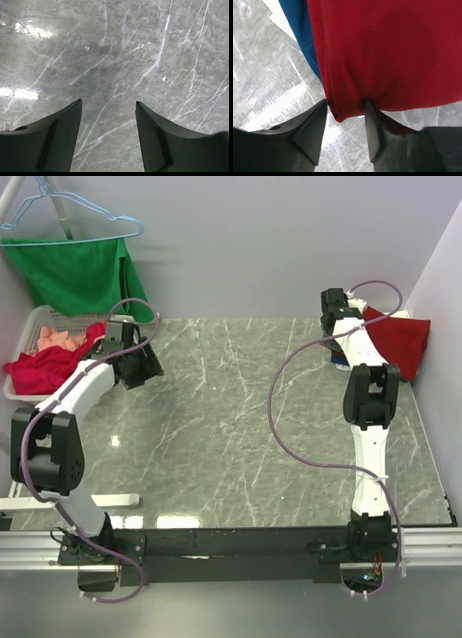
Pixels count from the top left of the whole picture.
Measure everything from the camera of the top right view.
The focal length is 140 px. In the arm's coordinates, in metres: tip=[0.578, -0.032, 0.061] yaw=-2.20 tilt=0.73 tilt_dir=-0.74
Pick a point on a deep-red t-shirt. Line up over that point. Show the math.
Deep-red t-shirt: pixel (387, 50)
Where the gripper would land: (345, 102)
Offset right in the image ≈ 0.035 m
Offset up in the image ≈ 0.053 m
Image right, in the arm's axes = (cos(yaw), sin(yaw)) = (cos(-2.20), sin(-2.20)) = (-0.589, -0.808)
Image up, in the arm's axes = (-sin(yaw), cos(yaw)) = (0.808, -0.589)
Move = offset right × image right + offset up × image up = 0.035 × (-0.589, -0.808) + 0.053 × (0.808, -0.589) = (0.022, -0.059) m
New position = tip + move = (0.578, -0.032) + (0.022, -0.059) = (0.600, -0.091) m
Distance to move = √(0.022² + (-0.059)²) = 0.063 m
Lined up to begin with (within 0.02 m)? 0.063 ≥ 0.02, so no
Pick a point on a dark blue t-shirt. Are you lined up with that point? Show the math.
Dark blue t-shirt: pixel (301, 25)
Where the gripper would land: (345, 102)
Offset right in the image ≈ -0.043 m
Offset up in the image ≈ 0.079 m
Image right, in the arm's axes = (cos(yaw), sin(yaw)) = (cos(-2.20), sin(-2.20)) = (-0.589, -0.808)
Image up, in the arm's axes = (-sin(yaw), cos(yaw)) = (0.808, -0.589)
Move = offset right × image right + offset up × image up = -0.043 × (-0.589, -0.808) + 0.079 × (0.808, -0.589) = (0.089, -0.012) m
New position = tip + move = (0.578, -0.032) + (0.089, -0.012) = (0.667, -0.044) m
Distance to move = √(0.089² + (-0.012)²) = 0.090 m
Lined up (within 0.02 m)? 0.090 ≥ 0.02, so no
